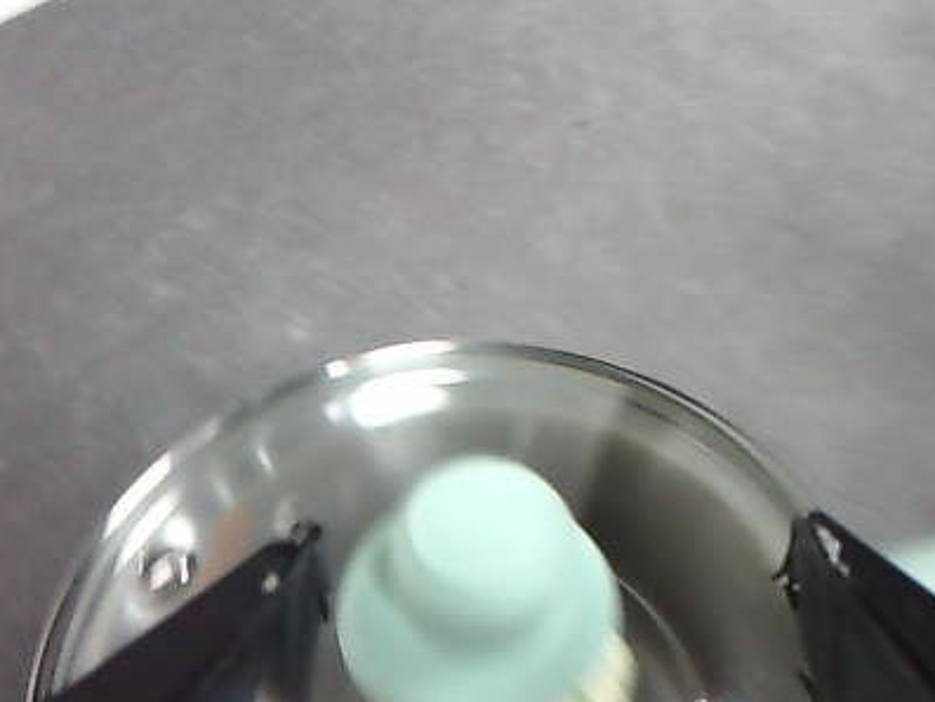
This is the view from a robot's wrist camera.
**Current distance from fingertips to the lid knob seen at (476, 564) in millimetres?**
around 54 millimetres

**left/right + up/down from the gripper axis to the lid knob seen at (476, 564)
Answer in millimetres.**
left: 15 millimetres; down: 30 millimetres

